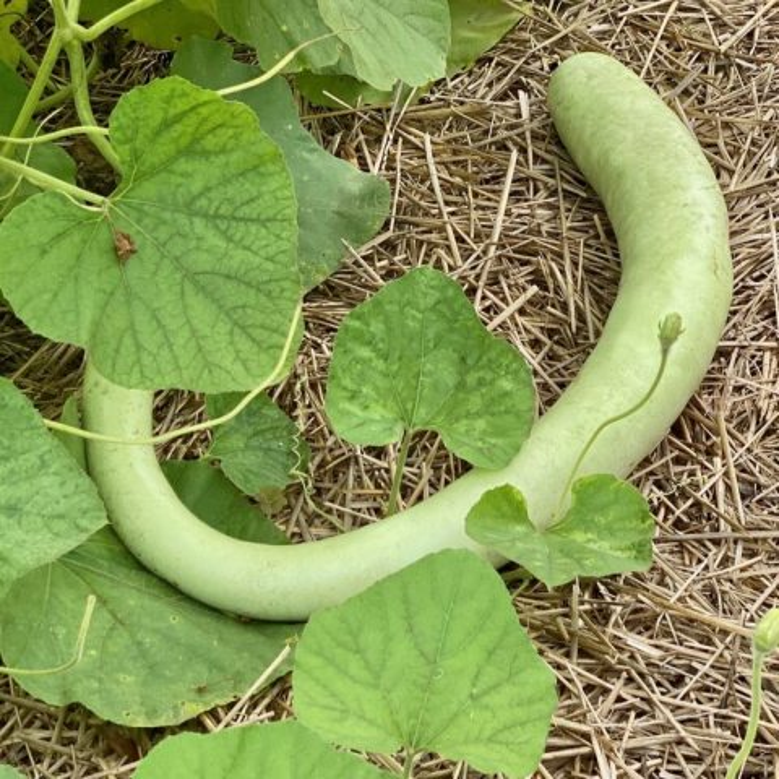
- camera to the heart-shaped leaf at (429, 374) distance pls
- Roughly 164.2 centimeters from the viewpoint.
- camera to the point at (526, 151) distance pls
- Roughly 191.5 centimeters from the viewpoint.
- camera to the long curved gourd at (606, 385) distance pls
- Roughly 168.8 centimeters from the viewpoint.
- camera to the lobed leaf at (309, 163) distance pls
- Roughly 181.3 centimeters from the viewpoint.
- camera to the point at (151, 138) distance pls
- Roughly 153.0 centimeters from the viewpoint.
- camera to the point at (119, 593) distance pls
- Roughly 163.5 centimeters from the viewpoint.
